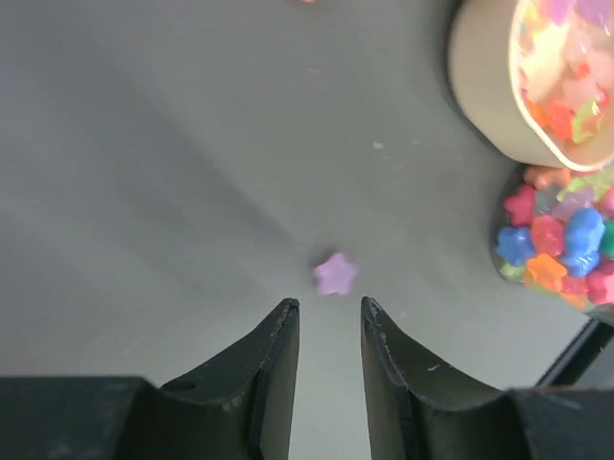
Estimate how far from the lens the loose purple candy at 335,273 is. A rough figure will do. Say it as you would aloud.
Twenty centimetres
